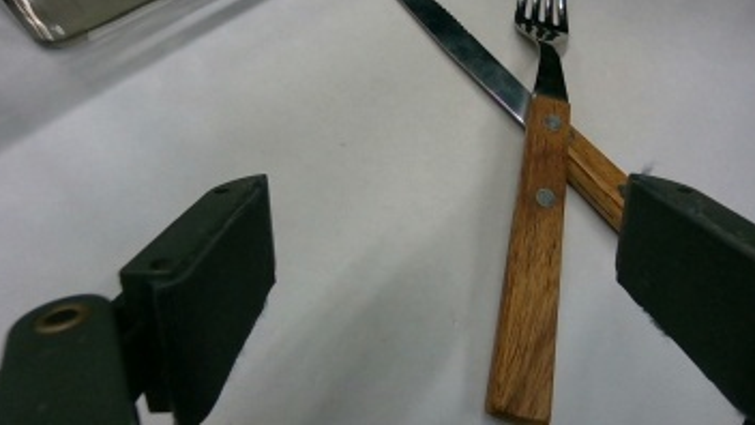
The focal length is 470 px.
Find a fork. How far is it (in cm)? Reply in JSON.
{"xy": [517, 398], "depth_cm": 11.6}
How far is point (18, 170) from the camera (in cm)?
13.9
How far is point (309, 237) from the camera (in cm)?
14.0
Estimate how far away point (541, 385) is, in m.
0.117
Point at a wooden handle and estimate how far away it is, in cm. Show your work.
Position in the image: (597, 179)
Edge pixels: (580, 194), (610, 163)
Span in pixels = sqrt((610 - 580)^2 + (194 - 163)^2) = 43 px
Physical span: about 1.4 cm
Depth = focal length * physical span / span in pixels = 470 * 1.4 / 43 = 15.3 cm
